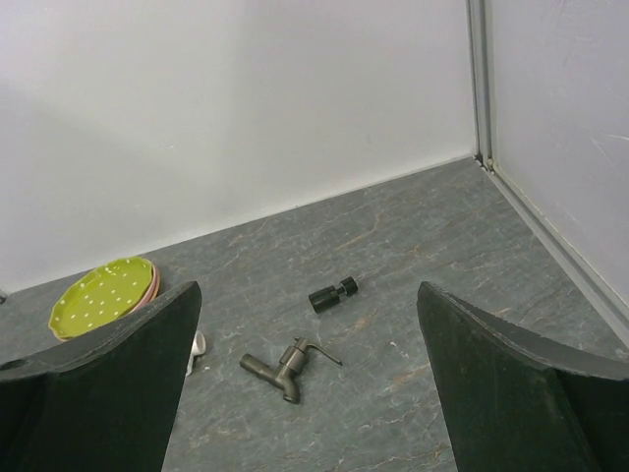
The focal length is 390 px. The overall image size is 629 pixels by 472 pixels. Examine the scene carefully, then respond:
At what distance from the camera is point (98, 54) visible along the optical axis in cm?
64.4

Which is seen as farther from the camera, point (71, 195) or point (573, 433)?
point (71, 195)

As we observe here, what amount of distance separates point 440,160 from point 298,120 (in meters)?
0.298

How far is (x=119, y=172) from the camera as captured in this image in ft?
2.540

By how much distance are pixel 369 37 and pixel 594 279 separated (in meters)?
0.496

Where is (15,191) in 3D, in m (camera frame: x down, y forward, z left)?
(-0.095, 0.789, 0.618)

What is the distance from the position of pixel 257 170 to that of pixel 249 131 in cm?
8.4

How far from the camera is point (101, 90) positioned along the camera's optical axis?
679mm

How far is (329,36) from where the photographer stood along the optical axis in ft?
2.109

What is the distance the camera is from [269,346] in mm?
542

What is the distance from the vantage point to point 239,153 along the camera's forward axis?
29.95 inches

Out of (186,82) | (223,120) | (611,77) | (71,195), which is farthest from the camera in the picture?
(71,195)

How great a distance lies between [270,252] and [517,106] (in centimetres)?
47.4

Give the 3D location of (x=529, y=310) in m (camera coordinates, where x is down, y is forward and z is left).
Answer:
(0.088, 0.457, -0.260)

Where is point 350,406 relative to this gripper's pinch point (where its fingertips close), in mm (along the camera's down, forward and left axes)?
(173, 288, -45)

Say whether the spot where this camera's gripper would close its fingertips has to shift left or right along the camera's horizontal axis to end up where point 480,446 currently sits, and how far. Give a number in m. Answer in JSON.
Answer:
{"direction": "right", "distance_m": 0.043}

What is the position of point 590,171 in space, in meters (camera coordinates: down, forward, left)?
(-0.078, 0.455, -0.332)

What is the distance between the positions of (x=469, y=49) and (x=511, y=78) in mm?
112

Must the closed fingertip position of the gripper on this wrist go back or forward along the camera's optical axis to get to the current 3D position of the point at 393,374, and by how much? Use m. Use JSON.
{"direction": "forward", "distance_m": 0.302}

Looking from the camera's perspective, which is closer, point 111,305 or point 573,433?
point 573,433

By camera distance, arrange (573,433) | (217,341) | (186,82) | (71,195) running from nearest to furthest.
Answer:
1. (573,433)
2. (217,341)
3. (186,82)
4. (71,195)

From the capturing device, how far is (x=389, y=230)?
2.136 ft

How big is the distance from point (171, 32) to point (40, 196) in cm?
45.4

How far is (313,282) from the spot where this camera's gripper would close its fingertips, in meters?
0.467

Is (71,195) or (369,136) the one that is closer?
(369,136)

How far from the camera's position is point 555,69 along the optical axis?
46.9cm

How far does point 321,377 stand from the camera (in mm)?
478
